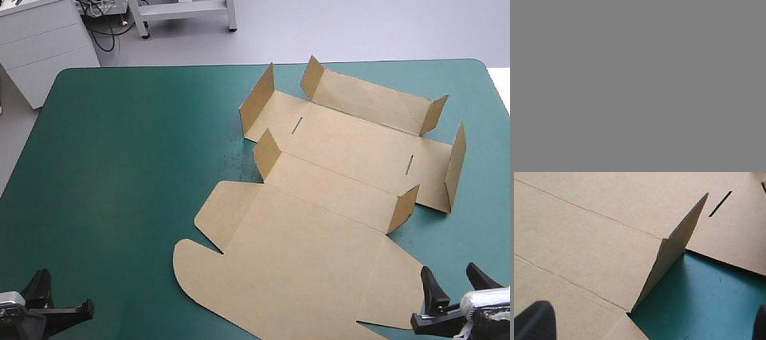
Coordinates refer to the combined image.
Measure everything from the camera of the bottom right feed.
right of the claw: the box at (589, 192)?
No
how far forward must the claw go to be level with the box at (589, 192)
34.1 cm
